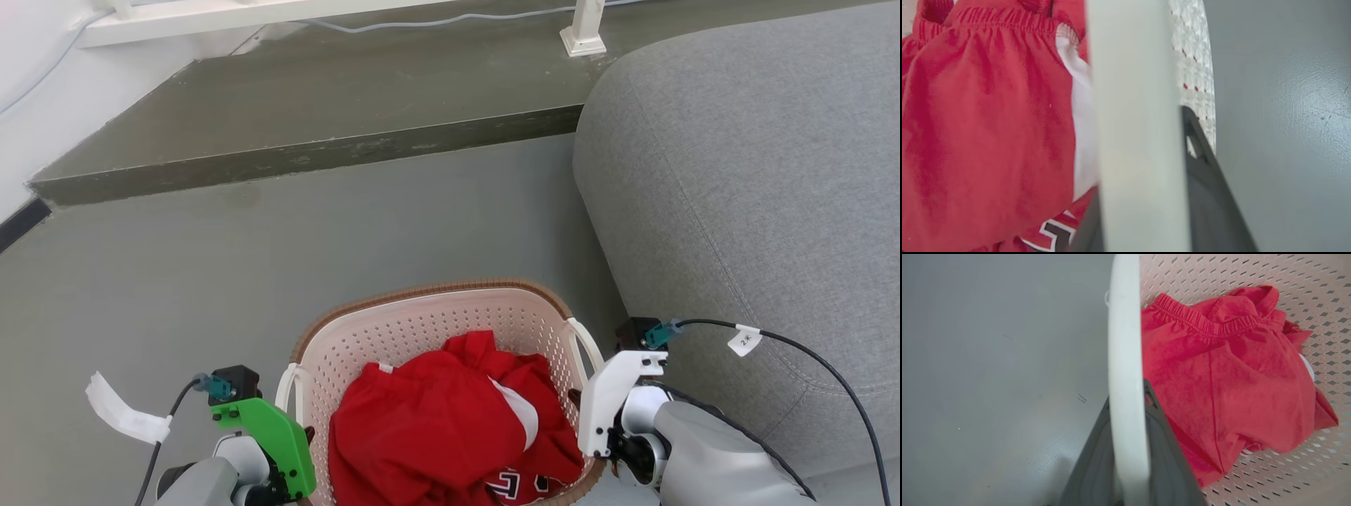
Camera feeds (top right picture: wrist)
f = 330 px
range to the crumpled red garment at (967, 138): 143 mm
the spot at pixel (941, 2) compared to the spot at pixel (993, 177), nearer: the spot at pixel (993, 177)
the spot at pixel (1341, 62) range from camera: 160 mm
